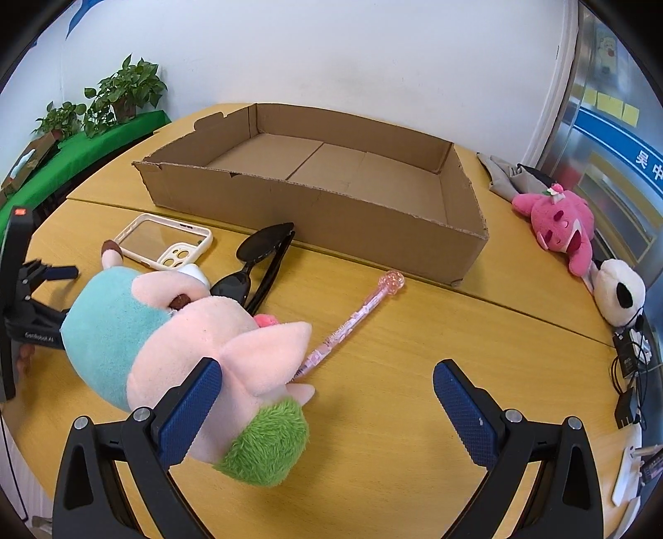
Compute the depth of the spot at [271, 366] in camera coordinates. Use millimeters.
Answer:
117 millimeters
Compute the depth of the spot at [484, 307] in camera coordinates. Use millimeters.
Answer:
258 millimeters
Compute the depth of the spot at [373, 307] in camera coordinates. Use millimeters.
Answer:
235 millimeters
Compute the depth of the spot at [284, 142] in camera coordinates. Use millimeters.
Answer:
472 millimeters
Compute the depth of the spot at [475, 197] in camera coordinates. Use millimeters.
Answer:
271 millimeters
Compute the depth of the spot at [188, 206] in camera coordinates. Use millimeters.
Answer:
279 millimeters
